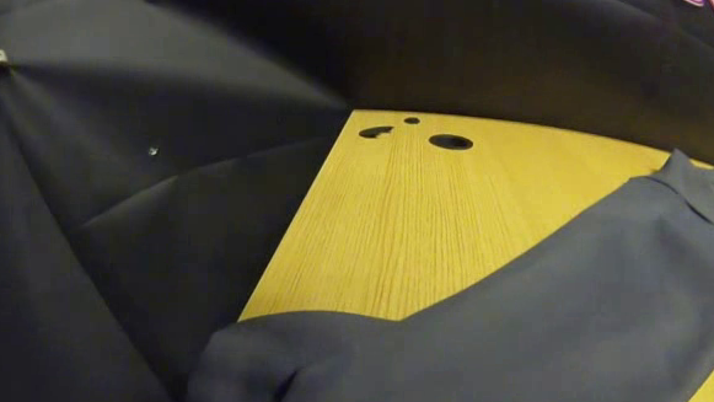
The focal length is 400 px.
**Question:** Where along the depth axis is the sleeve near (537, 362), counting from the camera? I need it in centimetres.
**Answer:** Approximately 16.7 centimetres

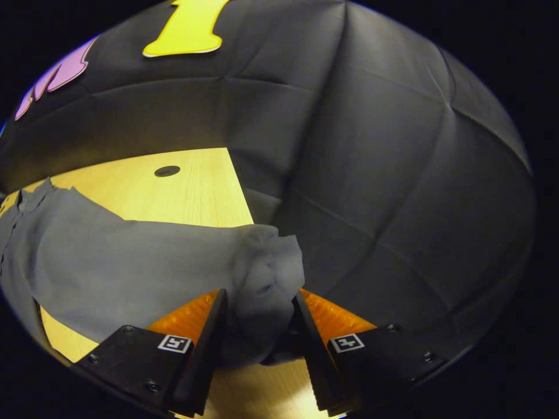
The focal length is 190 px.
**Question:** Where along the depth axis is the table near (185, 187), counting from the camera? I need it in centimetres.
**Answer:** Approximately 27.2 centimetres

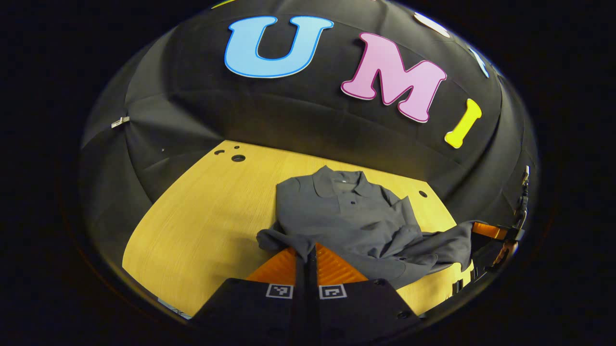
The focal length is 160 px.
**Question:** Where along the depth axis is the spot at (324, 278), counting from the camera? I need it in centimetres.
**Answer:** Approximately 8.3 centimetres

